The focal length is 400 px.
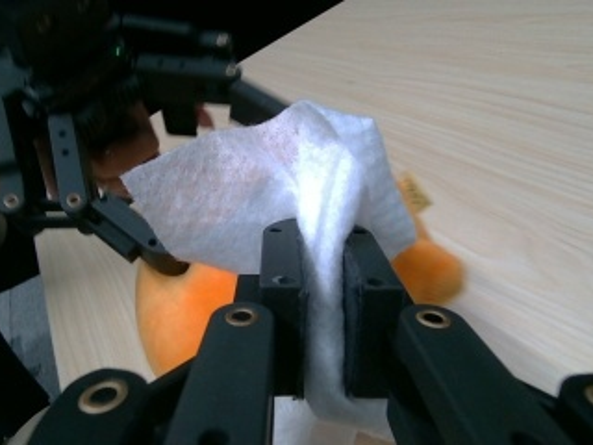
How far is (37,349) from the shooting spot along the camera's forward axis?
123.4 cm

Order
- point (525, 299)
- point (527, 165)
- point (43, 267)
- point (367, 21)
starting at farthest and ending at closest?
point (367, 21)
point (43, 267)
point (527, 165)
point (525, 299)

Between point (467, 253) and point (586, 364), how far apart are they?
7.2 cm

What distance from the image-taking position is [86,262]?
32.6 cm

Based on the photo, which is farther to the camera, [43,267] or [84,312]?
[43,267]

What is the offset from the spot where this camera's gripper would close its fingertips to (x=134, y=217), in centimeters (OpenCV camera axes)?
(-6.7, -0.8, 4.4)

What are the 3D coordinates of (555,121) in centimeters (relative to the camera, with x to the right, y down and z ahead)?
(17.1, -6.7, 27.5)

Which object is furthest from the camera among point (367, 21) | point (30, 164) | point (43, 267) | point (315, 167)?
point (367, 21)

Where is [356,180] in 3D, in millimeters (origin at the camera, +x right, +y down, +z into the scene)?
(14, -10, 98)

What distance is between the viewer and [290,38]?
58.0 cm

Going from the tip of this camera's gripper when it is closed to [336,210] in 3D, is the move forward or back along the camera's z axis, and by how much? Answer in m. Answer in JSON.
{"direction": "back", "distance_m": 0.018}

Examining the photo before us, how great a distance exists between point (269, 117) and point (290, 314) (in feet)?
0.440

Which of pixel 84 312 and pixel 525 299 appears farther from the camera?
pixel 84 312

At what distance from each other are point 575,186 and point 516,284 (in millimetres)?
77

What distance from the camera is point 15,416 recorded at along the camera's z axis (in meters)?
0.414

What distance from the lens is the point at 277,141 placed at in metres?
0.116

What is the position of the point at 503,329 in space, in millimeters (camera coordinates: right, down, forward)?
(92, 48, 185)

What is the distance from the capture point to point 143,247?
15.2cm

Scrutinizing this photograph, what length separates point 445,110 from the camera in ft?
1.061

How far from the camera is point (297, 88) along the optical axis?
1.457 feet

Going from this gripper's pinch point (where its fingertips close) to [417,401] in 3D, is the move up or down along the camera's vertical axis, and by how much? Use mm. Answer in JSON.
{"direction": "down", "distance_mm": 22}

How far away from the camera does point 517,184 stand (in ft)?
0.801

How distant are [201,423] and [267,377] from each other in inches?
0.43

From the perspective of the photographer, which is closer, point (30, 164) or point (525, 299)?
point (30, 164)

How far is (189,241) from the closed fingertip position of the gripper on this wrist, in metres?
0.034

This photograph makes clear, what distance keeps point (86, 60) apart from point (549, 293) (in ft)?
0.773

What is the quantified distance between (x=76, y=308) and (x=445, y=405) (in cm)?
29.8
